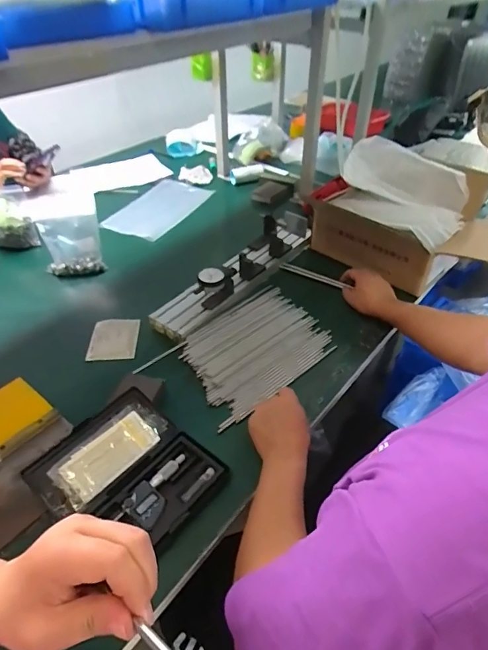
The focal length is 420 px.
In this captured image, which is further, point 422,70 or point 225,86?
point 422,70

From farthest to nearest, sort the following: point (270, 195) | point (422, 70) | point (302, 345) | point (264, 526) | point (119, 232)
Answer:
point (422, 70), point (270, 195), point (119, 232), point (302, 345), point (264, 526)

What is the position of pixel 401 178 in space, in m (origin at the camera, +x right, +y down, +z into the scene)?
(0.342, -0.319, 0.920)

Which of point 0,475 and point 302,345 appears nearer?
point 0,475

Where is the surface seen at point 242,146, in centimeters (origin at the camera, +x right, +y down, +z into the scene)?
(-0.5, -57.0, 135.2)

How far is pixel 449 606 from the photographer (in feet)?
0.673

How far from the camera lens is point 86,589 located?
0.243 meters

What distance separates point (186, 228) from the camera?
1.120 m

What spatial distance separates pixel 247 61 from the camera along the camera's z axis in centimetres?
124.5

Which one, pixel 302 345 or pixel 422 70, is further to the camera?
pixel 422 70

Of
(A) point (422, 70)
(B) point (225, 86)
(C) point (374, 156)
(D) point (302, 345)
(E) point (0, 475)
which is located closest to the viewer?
(E) point (0, 475)

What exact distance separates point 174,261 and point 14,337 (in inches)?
17.93

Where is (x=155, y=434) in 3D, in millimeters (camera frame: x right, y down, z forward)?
(-133, 165, 635)

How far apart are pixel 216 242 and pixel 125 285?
0.878 ft

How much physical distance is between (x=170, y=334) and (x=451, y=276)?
1375 mm

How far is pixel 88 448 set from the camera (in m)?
0.594

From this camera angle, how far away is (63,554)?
232mm

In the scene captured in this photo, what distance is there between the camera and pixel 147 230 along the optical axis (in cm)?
112.1

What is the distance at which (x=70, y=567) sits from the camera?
0.231 metres

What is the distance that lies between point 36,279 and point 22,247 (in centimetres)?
11.8

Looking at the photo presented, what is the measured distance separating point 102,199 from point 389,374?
96.8 centimetres

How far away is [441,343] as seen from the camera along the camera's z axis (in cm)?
78.1

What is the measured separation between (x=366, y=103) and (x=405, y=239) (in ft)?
1.892
